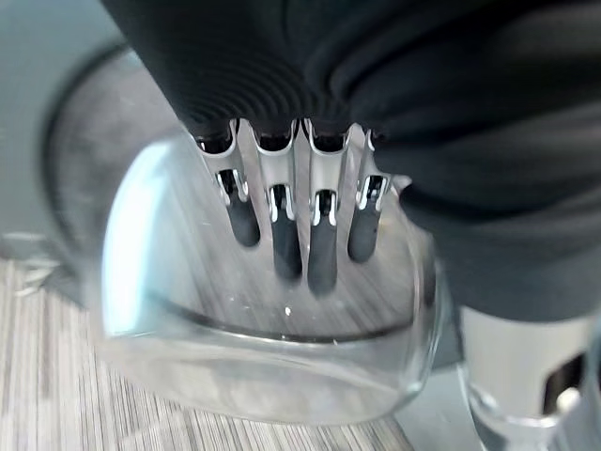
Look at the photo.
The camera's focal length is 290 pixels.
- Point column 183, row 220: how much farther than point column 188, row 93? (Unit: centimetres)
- approximately 11.2 centimetres
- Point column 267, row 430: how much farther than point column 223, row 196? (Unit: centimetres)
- approximately 32.3 centimetres
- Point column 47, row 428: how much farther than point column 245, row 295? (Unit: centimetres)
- approximately 25.4 centimetres
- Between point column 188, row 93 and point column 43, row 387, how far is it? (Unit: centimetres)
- approximately 63.2 centimetres
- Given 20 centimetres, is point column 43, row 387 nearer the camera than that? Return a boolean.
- false
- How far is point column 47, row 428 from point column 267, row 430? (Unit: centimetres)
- approximately 33.2 centimetres
